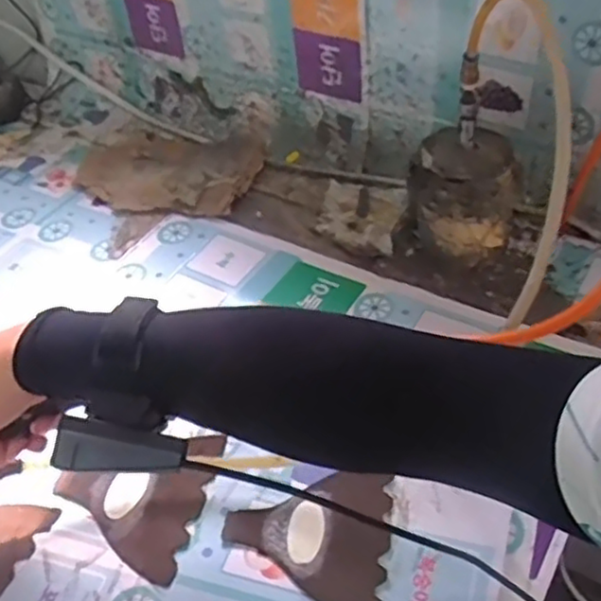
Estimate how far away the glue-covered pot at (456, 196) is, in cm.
67.4
